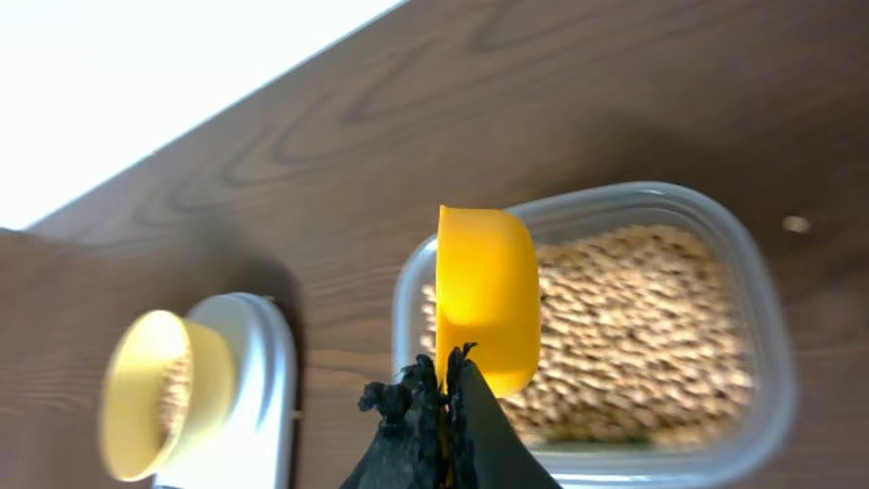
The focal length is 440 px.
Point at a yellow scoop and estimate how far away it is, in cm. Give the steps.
Pixel: (486, 287)
Opposite edges: (437, 301), (538, 301)
Size in the image = 538 − 437 = 101 px
Physical size ≈ 2.9 cm
Depth = focal length × physical size / size in the image = 440 × 2.9 / 101 = 12.6 cm
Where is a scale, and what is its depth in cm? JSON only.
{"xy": [242, 459], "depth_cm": 33.4}
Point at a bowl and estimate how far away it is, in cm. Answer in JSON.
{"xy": [160, 338], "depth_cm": 36.5}
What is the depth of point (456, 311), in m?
0.12
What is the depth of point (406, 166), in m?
0.36
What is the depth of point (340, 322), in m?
0.35
